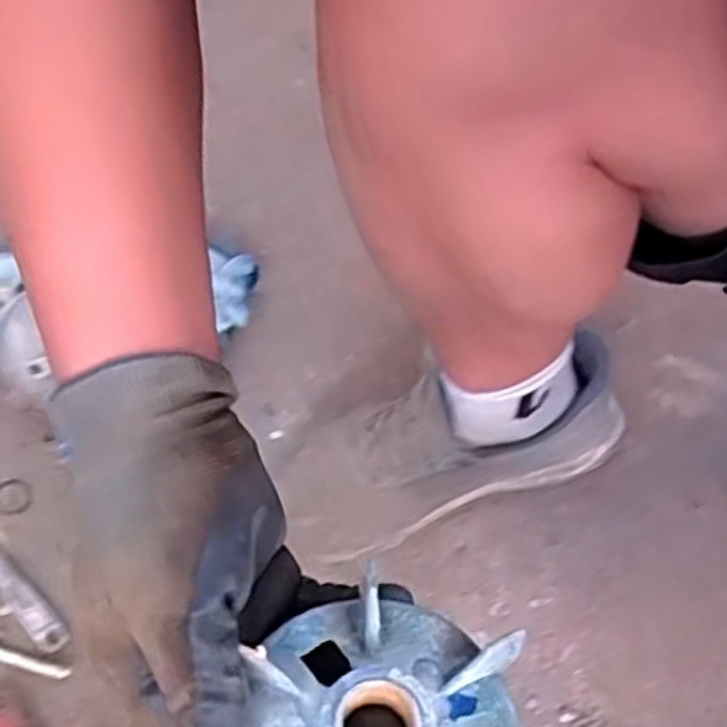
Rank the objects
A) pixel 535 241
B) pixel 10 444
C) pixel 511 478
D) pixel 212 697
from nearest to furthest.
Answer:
pixel 212 697
pixel 535 241
pixel 511 478
pixel 10 444

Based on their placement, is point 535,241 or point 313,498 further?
point 313,498

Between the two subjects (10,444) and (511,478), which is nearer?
(511,478)

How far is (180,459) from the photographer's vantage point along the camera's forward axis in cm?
30.8

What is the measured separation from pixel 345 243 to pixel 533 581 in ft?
1.436

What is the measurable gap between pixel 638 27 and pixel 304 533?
499 mm

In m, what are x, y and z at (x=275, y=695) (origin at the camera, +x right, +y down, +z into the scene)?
(-0.032, 0.119, 0.312)

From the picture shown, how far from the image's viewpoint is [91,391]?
1.038 feet

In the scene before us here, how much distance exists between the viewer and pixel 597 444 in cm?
72.9

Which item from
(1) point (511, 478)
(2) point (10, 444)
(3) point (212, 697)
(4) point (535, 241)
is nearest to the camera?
(3) point (212, 697)

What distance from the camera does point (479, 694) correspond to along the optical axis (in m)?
0.318

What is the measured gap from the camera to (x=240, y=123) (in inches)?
41.88

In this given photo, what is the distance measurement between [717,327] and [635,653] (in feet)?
1.115

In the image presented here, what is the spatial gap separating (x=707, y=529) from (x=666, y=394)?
14.7 centimetres

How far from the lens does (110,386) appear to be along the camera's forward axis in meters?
0.316

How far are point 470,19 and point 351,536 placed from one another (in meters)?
0.478

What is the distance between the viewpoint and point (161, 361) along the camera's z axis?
32.4cm

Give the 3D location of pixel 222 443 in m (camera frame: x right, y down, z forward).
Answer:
(-0.052, 0.030, 0.331)

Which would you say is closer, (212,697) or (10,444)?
(212,697)

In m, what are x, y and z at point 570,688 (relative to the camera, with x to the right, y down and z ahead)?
(0.161, 0.253, 0.673)

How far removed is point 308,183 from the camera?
3.408ft

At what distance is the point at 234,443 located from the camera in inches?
13.26

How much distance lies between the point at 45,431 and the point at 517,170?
60.2 centimetres
